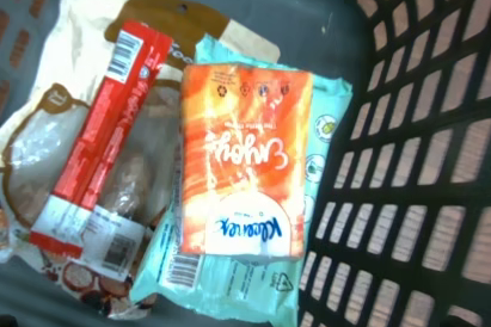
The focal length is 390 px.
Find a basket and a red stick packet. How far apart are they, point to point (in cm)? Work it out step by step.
Basket: at (456, 230), depth: about 14.8 cm
Red stick packet: at (141, 50), depth: about 26.0 cm
Gap across the image: about 18.3 cm
Depth gap = 26.0 - 14.8 = 11.2 cm
Distance = sqrt(gap across the image^2 + depth gap^2) = sqrt(18.3^2 + 11.2^2) = 21.5 cm
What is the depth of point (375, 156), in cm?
23.2
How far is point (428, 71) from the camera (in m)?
0.208
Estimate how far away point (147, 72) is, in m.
0.260
